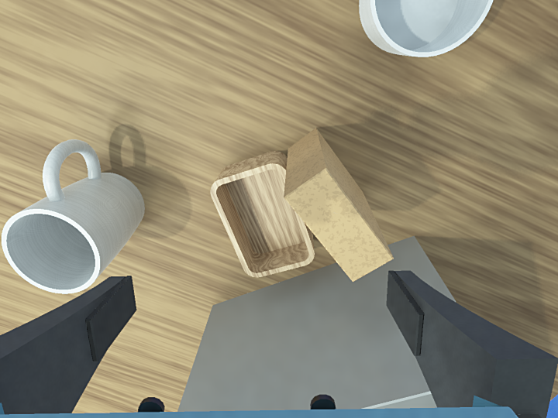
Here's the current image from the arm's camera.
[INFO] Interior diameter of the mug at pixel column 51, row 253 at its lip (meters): 0.064
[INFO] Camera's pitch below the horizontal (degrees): 66
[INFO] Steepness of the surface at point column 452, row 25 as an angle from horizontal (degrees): 88
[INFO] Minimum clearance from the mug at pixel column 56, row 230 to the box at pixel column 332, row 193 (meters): 0.142
